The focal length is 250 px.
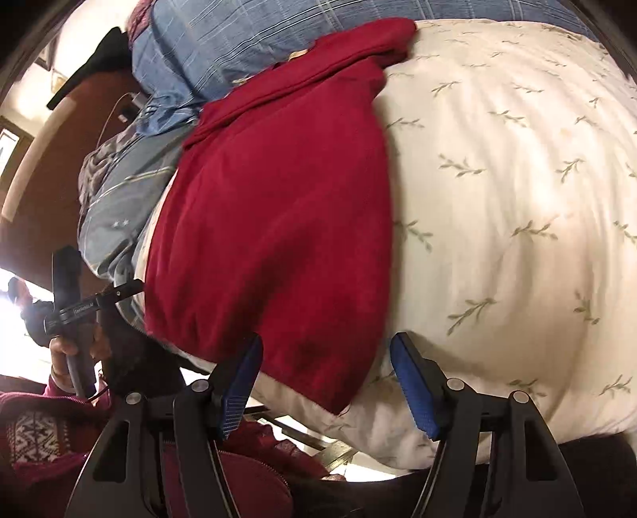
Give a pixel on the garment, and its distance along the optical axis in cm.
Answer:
(275, 207), 15.5 cm

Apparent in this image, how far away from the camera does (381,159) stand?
0.12 meters

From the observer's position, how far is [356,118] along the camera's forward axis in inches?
5.46

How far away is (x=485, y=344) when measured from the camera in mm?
86

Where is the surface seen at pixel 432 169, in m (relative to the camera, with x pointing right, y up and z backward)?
(0.058, 0.054, -0.112)

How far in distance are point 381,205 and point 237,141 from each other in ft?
0.58

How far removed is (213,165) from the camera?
222 millimetres

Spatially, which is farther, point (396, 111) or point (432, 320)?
point (396, 111)

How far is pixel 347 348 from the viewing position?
0.11 m

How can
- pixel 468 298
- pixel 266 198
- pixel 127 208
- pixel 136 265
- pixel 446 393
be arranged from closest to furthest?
pixel 446 393 → pixel 468 298 → pixel 266 198 → pixel 136 265 → pixel 127 208

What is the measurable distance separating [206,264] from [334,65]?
23.1 centimetres

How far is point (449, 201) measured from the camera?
0.10 m

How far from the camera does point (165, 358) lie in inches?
13.91

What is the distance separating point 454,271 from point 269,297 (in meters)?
0.10

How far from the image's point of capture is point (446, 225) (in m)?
0.10

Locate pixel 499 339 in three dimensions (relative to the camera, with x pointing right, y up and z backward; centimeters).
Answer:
(7.6, -3.0, -8.2)

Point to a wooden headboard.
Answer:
[52, 159]

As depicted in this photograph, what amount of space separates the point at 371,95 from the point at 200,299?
0.680 feet

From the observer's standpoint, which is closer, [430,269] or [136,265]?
[430,269]
